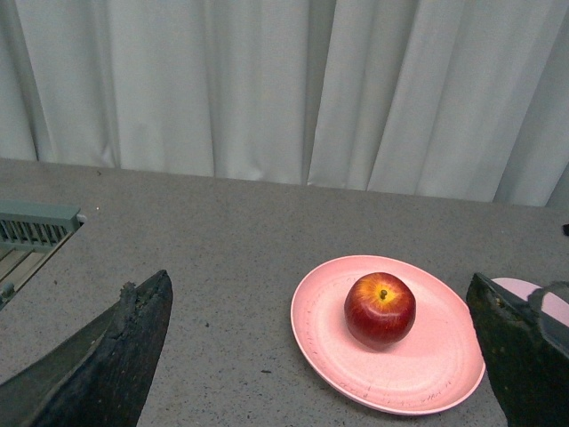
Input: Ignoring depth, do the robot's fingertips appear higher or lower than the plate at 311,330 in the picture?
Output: Higher.
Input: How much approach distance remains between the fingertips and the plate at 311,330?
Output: 22.2 cm.
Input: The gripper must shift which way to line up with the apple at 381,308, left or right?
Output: Right.
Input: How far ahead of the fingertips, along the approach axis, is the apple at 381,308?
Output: 20.1 cm.
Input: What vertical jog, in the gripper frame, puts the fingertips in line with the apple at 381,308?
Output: Down: 20.5 cm.
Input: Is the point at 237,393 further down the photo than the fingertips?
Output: Yes.
